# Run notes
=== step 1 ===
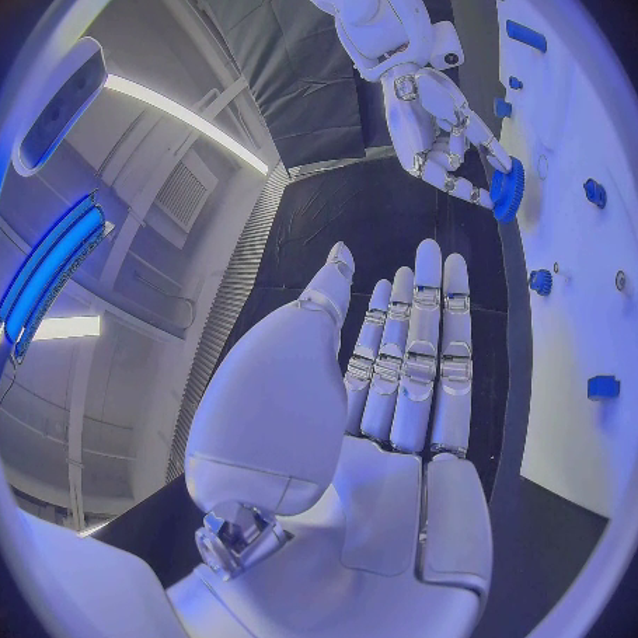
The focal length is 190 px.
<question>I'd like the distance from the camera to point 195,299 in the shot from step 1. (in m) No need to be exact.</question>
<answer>about 1.5 metres</answer>
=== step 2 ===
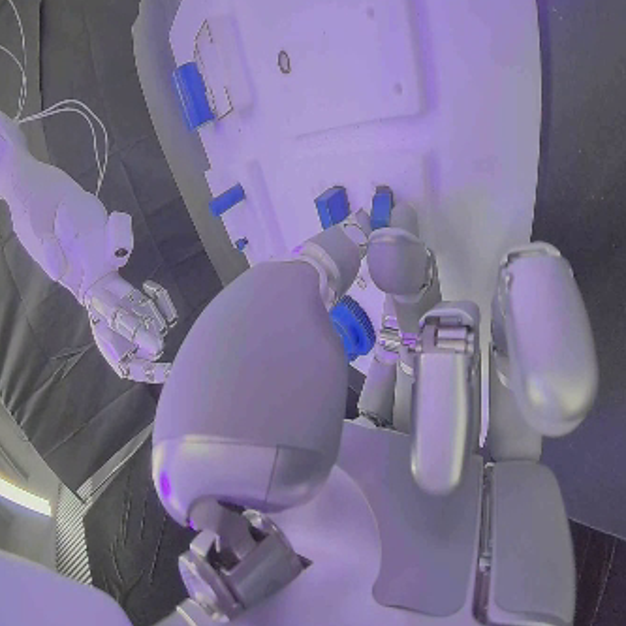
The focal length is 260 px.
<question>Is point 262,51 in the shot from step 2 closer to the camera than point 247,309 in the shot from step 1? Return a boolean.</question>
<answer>true</answer>
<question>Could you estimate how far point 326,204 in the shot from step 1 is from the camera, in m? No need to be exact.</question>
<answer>about 1.0 metres</answer>
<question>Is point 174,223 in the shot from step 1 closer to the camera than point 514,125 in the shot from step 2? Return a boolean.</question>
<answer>false</answer>
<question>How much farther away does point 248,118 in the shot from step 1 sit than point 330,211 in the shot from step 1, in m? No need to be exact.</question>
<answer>about 0.7 metres</answer>
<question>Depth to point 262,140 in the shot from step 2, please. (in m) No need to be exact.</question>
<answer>about 0.2 metres</answer>
